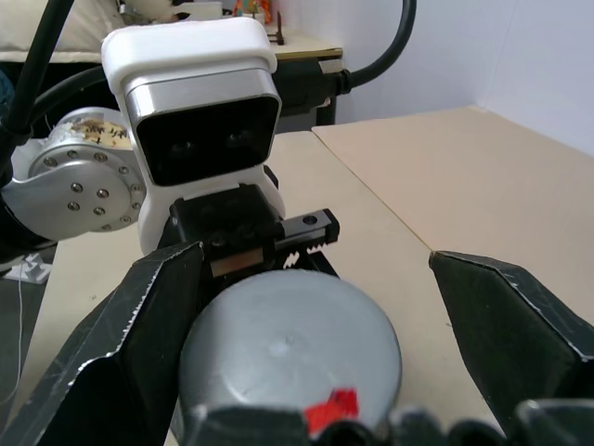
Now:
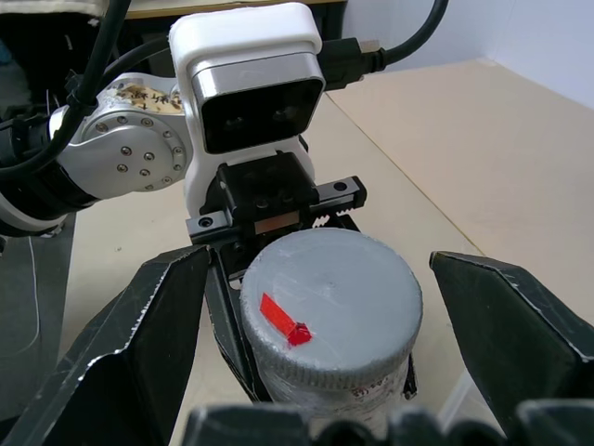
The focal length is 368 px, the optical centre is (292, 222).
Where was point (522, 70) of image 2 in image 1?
[513, 115]
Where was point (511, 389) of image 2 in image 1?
on the gripper
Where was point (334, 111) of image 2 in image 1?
[326, 154]
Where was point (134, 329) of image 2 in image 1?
on the gripper
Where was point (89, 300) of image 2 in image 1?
[53, 354]
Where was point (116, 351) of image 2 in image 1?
on the gripper
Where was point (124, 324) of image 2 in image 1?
on the gripper
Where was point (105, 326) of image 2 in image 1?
on the gripper
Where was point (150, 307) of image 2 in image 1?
on the gripper
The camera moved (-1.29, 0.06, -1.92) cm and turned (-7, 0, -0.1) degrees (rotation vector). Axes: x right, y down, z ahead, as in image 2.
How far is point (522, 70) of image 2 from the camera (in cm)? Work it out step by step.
Same point in image 1: (513, 115)
Lens distortion: small
Corrected for the turn = (513, 115) rotated by (7, 0, 0.1) degrees = (523, 65)
Parallax in y = 65 - 70 = -5 px, too small to triangulate
Depth by eye ≈ 69.1 cm
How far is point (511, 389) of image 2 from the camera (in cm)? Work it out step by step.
Same point in image 1: it moves with the camera, so can't triangulate
Depth by eye ≈ 7.1 cm
